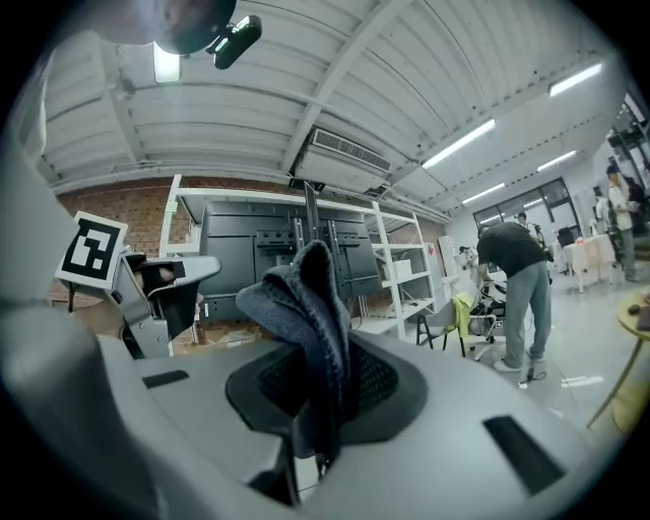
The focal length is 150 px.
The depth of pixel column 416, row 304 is 1.88 metres.
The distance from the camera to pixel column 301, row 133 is 1.39 metres.
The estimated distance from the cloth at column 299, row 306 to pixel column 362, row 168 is 2.30 metres.
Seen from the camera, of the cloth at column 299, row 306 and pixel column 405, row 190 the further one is pixel column 405, row 190.
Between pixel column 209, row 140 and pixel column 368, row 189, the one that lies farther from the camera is pixel column 368, row 189.
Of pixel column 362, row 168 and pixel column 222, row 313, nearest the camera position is pixel column 222, row 313.
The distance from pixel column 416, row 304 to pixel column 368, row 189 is 1.92 metres.
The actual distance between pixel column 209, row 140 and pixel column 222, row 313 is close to 2.03 metres.
